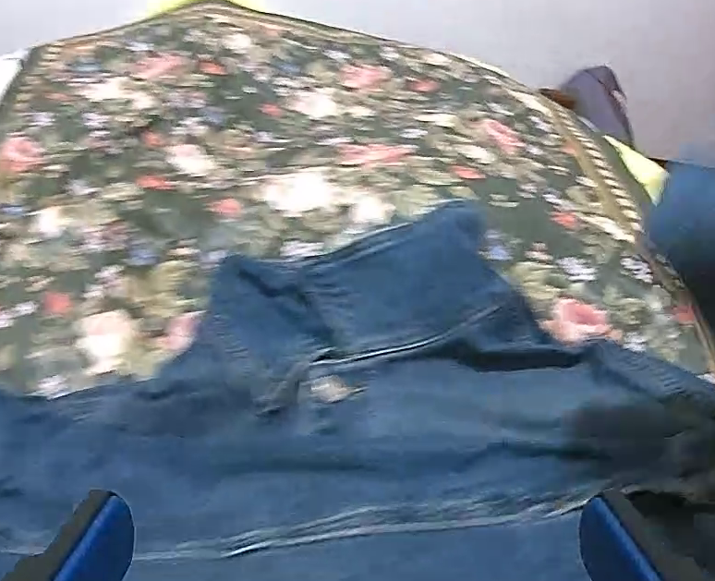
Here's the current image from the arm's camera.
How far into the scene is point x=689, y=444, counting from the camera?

Around 27.6 centimetres

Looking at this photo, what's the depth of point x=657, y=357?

Around 33.6 centimetres

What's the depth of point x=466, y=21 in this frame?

Around 147.3 centimetres

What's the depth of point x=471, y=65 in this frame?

Around 72.6 centimetres

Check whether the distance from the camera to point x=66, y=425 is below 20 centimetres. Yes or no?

No

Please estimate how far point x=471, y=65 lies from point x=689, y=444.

Around 60.1 centimetres

